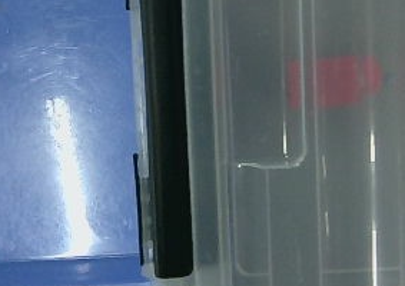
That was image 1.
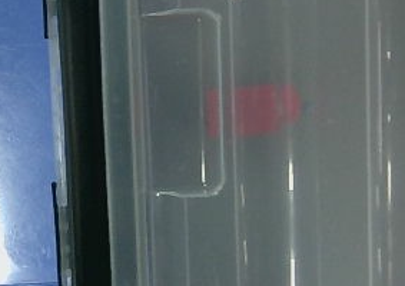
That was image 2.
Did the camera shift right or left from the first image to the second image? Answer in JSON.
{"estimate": "right"}
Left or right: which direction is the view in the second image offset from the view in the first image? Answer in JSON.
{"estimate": "right"}
